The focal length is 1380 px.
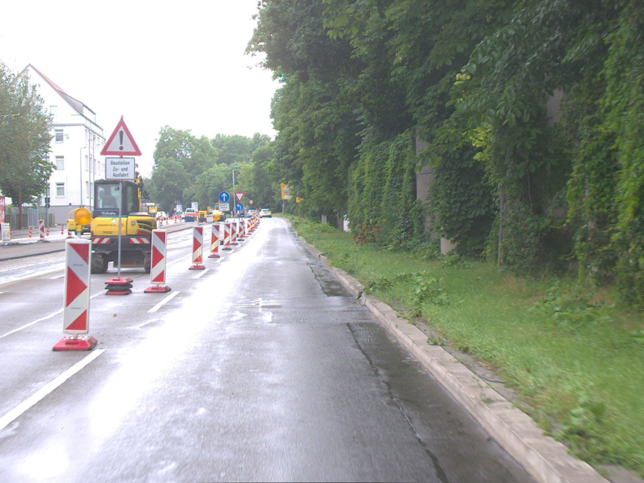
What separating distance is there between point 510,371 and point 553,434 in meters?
3.33

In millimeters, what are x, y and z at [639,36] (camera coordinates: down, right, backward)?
(-2362, 3683, -16043)

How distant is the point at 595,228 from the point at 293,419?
957 centimetres

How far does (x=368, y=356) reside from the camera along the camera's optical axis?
50.5 feet

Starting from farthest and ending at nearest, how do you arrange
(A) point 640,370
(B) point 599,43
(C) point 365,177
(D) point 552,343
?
(C) point 365,177 > (B) point 599,43 > (D) point 552,343 > (A) point 640,370

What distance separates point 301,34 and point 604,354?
32.5m

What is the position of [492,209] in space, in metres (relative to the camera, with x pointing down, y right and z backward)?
(-0.82, 4.31, -34.96)

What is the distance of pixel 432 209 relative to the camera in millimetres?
43728

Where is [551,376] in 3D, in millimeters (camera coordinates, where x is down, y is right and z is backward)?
(1094, 1872, -11290)

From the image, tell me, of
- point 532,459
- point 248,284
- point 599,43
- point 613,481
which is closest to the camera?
point 613,481

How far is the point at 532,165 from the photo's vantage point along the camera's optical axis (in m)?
24.4

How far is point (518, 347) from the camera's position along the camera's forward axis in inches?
487

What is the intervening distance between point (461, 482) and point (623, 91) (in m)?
11.9

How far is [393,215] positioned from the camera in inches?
1957

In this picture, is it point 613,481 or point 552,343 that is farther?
point 552,343

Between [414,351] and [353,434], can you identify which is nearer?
[353,434]

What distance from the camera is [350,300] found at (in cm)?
2481

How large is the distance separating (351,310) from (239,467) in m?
13.6

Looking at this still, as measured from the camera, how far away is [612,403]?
31.2 feet

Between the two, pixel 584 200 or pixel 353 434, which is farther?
pixel 584 200

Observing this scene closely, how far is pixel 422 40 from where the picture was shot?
115 feet

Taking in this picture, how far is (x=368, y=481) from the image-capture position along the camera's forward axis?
8193mm

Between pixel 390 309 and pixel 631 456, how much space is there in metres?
13.3
